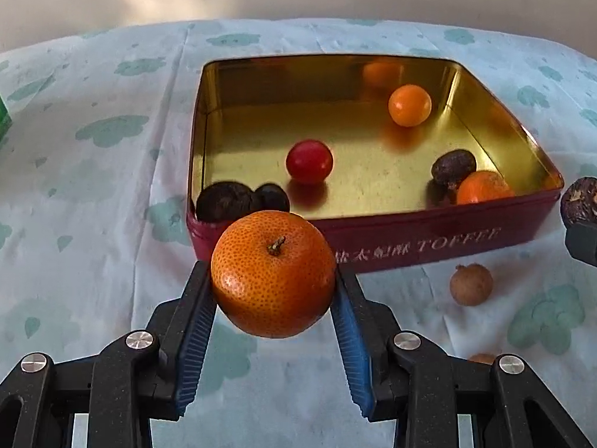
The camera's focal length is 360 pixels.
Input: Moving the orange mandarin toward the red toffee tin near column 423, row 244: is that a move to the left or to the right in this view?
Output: Right
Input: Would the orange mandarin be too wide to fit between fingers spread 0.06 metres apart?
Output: No
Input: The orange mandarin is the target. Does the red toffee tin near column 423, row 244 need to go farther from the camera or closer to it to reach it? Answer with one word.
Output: Closer
